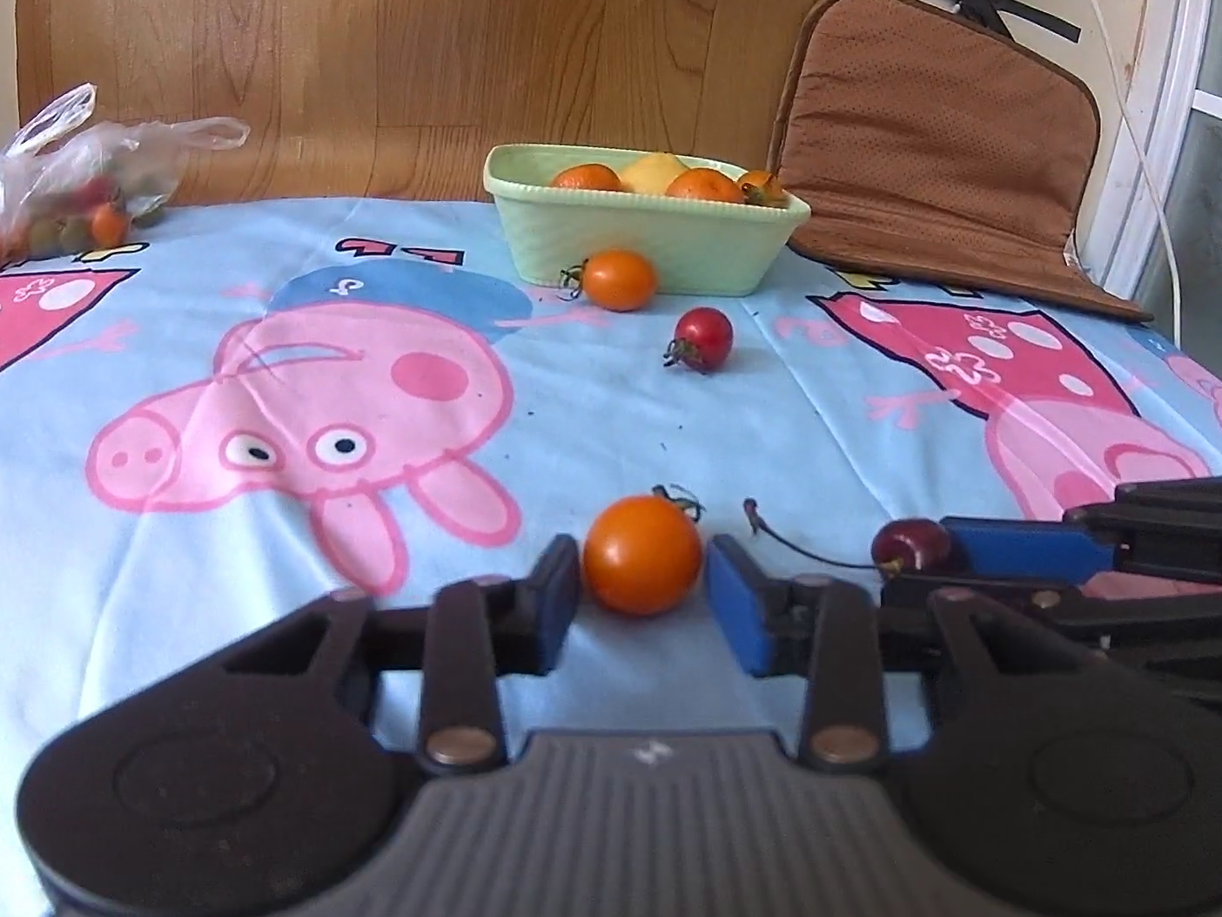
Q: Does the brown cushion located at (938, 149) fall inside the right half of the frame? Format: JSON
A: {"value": "yes"}
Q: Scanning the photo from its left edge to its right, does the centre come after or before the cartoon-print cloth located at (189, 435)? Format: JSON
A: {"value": "after"}
